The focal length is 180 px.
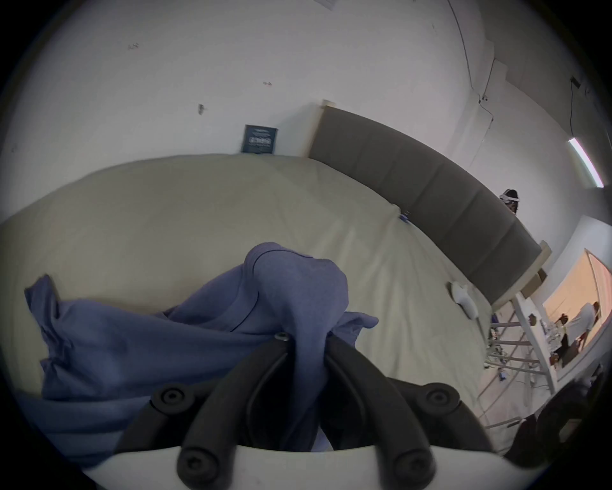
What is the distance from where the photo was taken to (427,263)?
428 mm

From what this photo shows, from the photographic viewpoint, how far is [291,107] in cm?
72.9

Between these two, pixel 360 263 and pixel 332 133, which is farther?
pixel 332 133

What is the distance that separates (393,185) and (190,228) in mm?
647

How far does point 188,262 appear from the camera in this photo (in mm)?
232

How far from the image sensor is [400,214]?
0.559 m

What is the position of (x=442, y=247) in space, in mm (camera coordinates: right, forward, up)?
(463, 501, -6)

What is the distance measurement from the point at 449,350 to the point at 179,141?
41.70 inches

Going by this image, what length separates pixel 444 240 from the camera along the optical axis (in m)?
0.495

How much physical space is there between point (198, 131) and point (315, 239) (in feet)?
2.212

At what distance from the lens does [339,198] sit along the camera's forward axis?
1.758 feet

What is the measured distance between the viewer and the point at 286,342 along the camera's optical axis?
0.275 feet

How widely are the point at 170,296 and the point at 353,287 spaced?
0.281 m

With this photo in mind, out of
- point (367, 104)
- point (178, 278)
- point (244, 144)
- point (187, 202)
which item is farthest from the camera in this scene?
point (367, 104)

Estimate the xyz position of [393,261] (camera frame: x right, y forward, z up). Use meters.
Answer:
(0.201, 0.387, -0.036)

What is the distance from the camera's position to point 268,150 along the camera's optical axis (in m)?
0.834

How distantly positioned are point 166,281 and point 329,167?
76.3 cm

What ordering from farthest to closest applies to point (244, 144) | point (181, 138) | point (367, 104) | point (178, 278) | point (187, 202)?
point (367, 104)
point (244, 144)
point (181, 138)
point (187, 202)
point (178, 278)

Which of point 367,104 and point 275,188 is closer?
point 275,188

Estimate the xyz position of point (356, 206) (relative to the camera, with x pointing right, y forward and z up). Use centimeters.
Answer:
(15.2, 52.1, 11.7)

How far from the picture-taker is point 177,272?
0.213 meters

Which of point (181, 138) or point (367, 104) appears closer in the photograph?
point (181, 138)

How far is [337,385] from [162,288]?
240mm
